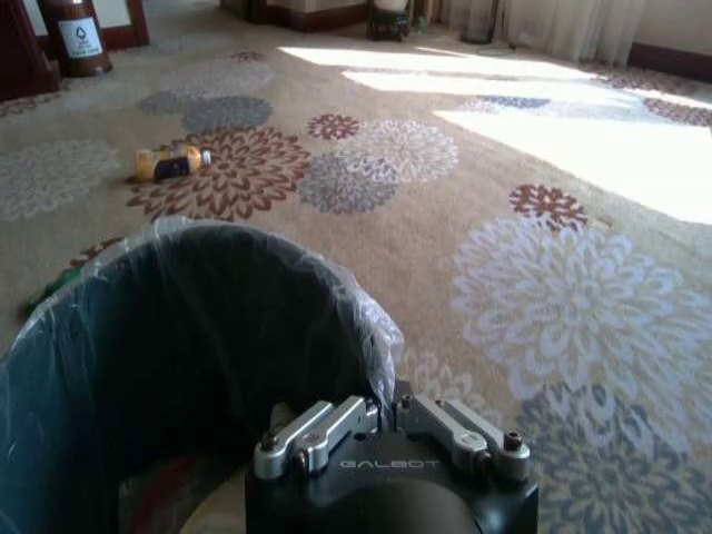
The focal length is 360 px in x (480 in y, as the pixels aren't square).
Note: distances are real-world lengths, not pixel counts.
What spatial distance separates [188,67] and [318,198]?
1353 mm

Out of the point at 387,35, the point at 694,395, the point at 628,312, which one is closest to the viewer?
the point at 694,395

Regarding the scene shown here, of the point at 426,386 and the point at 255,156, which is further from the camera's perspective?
the point at 255,156

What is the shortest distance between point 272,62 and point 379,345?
6.853 ft

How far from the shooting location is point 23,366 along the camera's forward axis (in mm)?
185

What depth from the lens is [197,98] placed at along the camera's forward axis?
160.3 centimetres

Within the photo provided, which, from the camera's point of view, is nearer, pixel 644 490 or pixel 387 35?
pixel 644 490

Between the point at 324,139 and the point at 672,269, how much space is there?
41.94 inches

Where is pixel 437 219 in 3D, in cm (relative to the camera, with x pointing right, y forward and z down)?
(20.9, 99.7, -11.3)

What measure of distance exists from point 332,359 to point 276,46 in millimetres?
2386

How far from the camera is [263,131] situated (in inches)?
54.36

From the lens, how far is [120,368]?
22.1 cm

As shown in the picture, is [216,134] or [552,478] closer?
[552,478]

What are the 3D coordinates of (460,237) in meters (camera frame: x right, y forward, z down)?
(0.256, 0.946, -0.072)

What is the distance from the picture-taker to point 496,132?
1.406 meters

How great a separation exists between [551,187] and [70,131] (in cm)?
170.8

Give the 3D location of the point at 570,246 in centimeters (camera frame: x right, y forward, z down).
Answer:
(53.4, 92.8, -5.4)

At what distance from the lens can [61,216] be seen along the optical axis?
38.77 inches

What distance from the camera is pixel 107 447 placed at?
221 mm

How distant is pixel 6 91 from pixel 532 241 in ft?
6.958

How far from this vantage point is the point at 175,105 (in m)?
1.556

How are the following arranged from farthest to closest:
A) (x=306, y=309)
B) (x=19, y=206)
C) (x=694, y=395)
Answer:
(x=19, y=206) → (x=694, y=395) → (x=306, y=309)

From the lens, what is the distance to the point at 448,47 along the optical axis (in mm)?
2318
